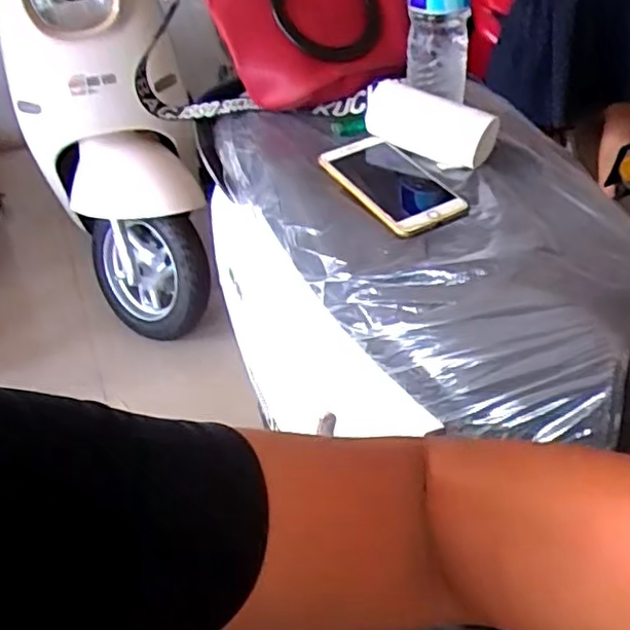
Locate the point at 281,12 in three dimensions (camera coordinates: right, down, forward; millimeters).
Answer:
(-39, -349, 790)

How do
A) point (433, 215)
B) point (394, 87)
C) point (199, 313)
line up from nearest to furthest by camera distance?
1. point (433, 215)
2. point (394, 87)
3. point (199, 313)

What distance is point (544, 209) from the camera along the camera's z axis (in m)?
0.599

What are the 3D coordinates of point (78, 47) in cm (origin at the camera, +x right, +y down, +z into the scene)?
(-55.3, -62.5, 160.4)

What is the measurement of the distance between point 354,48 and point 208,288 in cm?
105.4

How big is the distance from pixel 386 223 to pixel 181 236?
1165 millimetres

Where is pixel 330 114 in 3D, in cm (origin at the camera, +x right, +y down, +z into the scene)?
(1.8, -23.9, 81.6)

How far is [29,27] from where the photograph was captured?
5.301 feet

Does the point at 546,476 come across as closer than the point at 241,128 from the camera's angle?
Yes

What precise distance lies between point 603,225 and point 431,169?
192mm

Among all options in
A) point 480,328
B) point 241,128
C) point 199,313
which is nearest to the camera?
point 480,328

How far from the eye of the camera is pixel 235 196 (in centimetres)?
83.2

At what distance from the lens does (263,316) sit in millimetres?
1049

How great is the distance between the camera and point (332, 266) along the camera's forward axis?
63.4 cm

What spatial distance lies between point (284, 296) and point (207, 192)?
2.624 ft

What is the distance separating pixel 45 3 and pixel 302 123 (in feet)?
3.860

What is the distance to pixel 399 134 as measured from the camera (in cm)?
71.5

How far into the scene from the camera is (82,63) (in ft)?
5.270

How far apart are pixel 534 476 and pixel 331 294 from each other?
1.236 ft

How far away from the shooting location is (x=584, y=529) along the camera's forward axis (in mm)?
255

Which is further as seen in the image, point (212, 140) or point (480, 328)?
point (212, 140)

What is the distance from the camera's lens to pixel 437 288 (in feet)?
1.880

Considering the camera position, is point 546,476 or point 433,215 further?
point 433,215
